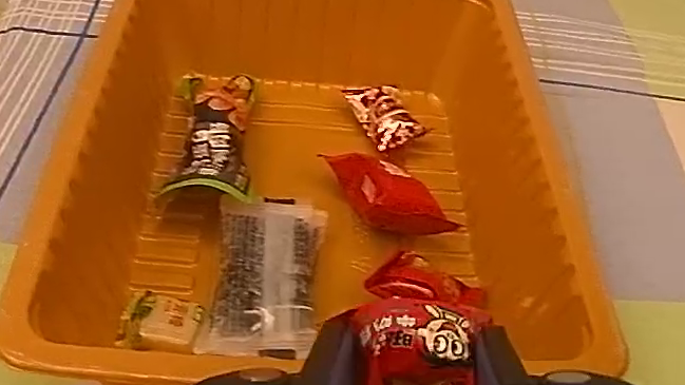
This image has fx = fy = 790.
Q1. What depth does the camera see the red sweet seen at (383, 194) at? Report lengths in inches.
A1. 14.0

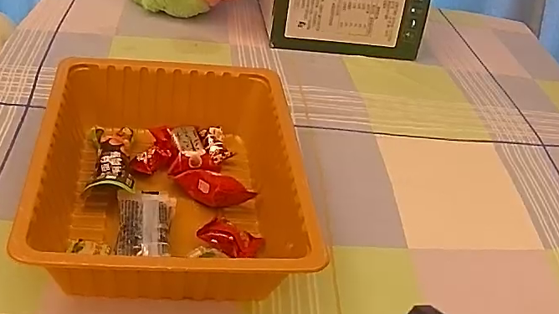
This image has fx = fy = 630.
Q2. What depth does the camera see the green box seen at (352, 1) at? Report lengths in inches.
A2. 30.0

